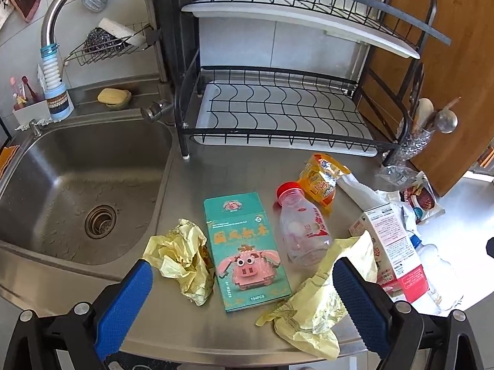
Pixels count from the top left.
Q1. For the red-white carton at pixel (x=391, y=251) to reach the orange snack bag at pixel (x=321, y=179), which vertical direction in the image does it need to move?
A1. Up

Q2. which way does the flat yellow wrapper at pixel (x=321, y=303) need to move to get to the crumpled yellow wrapper at pixel (x=185, y=259)? left or right?
A2. Left

Q3. Measured from the flat yellow wrapper at pixel (x=321, y=303), is the red-capped bottle up or down in the camera frame?
A3. Up

Q4. On the image's horizontal axis, does the sink at pixel (x=74, y=196) fall left or right of the red-capped bottle?
A4. Left

